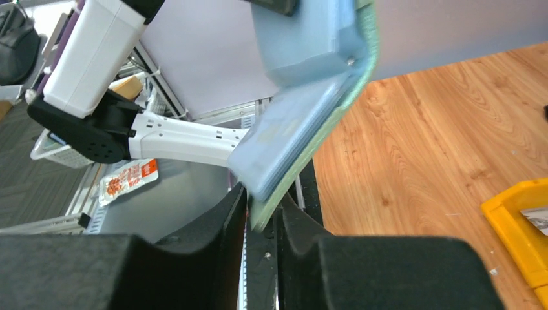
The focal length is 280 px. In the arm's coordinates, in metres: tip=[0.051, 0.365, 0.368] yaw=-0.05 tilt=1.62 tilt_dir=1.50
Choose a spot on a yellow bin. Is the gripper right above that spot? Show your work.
Yellow bin: at (522, 237)
Going straight down, the gripper lands at: (260, 189)
Gap right in the image ~ 0.279 m
Gap up in the image ~ 0.084 m, after correcting for the viewing angle (in raw pixels, the point is below the landing spot)
Image right, in the arm's axes = (cos(yaw), sin(yaw)) = (cos(-0.05), sin(-0.05)) = (0.999, -0.050)
Image up, in the arm's axes = (-sin(yaw), cos(yaw)) = (0.050, 0.999)
Move = gap right * image right + gap up * image up = 0.279 * (0.999, -0.050) + 0.084 * (0.050, 0.999) = (0.283, 0.070) m
Target = tip + move = (0.051, 0.365) + (0.283, 0.070) = (0.334, 0.435) m
Length of the move = sqrt(0.283**2 + 0.070**2) = 0.292 m
Lined up (within 0.02 m)? 0.292 >= 0.02, so no
